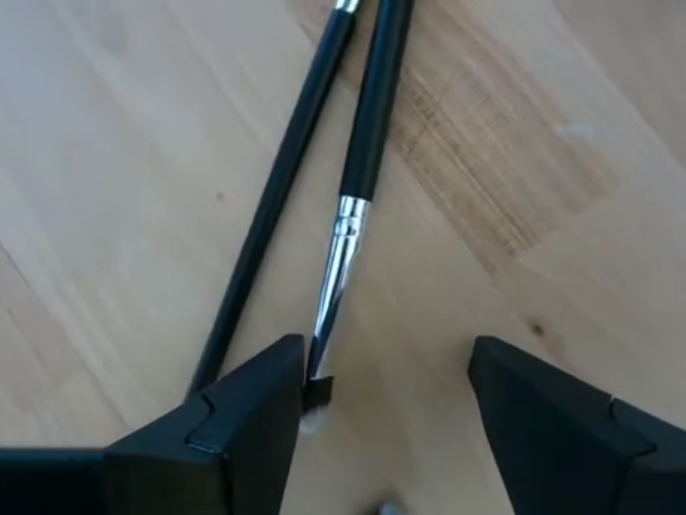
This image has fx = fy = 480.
In image coordinates where y increases downward, which object has the bigger y value: the silver ferrule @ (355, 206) or the thin black paintbrush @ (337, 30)?
Answer: the silver ferrule
Measuring in pixels up from the bottom edge of the photo, is the thin black paintbrush at a lesser height than the silver ferrule?
Answer: no
